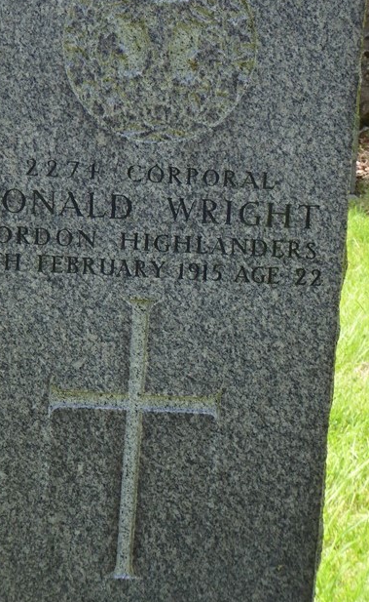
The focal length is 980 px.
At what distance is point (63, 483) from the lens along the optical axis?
2.39 m

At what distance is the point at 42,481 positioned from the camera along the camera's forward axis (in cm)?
238

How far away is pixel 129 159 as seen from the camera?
7.54 feet

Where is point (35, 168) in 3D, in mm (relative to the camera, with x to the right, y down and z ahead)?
(-344, -306, 2263)

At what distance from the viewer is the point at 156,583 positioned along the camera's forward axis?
8.07ft

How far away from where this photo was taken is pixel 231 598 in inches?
98.1

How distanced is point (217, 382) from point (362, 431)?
4.83 feet

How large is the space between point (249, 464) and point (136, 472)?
28 centimetres

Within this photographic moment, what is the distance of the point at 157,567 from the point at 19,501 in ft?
1.27

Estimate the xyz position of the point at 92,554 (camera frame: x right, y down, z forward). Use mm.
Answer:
(-231, 632, 2425)

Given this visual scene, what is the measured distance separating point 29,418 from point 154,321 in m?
0.38

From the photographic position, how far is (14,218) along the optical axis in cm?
228

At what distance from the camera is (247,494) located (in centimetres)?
246

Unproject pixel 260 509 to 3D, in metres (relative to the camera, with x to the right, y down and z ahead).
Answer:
(0.19, 0.52, 2.47)

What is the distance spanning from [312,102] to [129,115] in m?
0.43

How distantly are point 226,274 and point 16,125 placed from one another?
1.99 ft

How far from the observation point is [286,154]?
2348 millimetres

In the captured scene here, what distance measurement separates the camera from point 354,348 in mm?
4363
